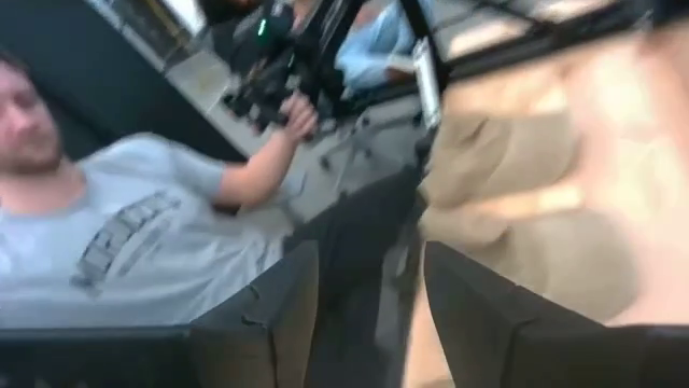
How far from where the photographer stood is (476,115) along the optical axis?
537 mm

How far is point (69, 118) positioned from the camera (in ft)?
4.83

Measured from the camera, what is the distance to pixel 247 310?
0.203ft

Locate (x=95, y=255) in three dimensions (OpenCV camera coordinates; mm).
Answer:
(-503, 123, 703)

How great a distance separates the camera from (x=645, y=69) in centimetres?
48.7

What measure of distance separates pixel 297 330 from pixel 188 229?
0.84 m

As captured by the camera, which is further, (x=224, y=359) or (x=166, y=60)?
(x=166, y=60)

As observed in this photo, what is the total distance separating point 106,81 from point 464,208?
5.851 ft

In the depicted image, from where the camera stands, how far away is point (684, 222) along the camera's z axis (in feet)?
1.17

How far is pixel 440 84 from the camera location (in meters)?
0.69

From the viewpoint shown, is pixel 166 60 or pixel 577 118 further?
pixel 166 60

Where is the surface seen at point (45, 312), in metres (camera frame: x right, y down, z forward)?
(-0.536, 0.210, 0.624)

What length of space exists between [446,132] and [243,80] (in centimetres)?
39.1

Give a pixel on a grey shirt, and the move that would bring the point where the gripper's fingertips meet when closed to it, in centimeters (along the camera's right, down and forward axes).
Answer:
(129, 248), offset (-46.8, 9.5, 63.6)

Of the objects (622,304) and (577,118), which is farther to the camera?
(577,118)

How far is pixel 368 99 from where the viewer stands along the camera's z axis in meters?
0.80

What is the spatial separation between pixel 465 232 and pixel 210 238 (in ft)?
2.14

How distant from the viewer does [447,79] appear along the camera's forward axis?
2.289 feet
